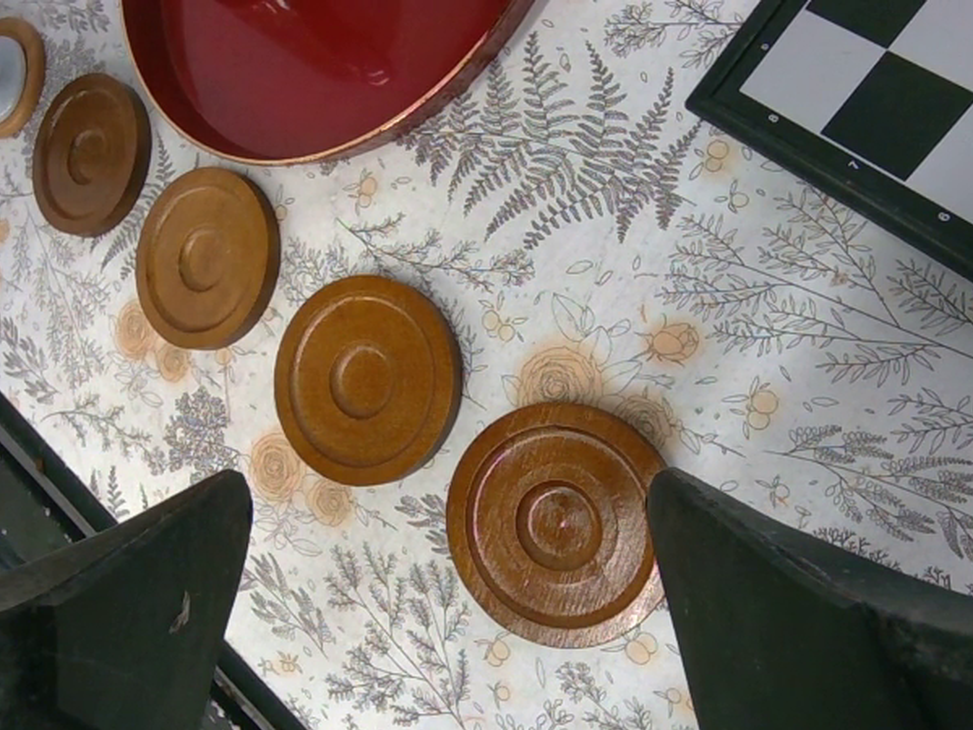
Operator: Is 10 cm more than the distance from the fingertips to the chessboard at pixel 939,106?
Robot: no
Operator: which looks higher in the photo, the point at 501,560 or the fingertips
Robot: the fingertips
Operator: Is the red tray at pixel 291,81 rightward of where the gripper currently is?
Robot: no
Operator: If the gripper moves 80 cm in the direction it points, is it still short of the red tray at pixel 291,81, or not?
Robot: no
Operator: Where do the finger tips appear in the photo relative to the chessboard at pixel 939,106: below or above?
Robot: below
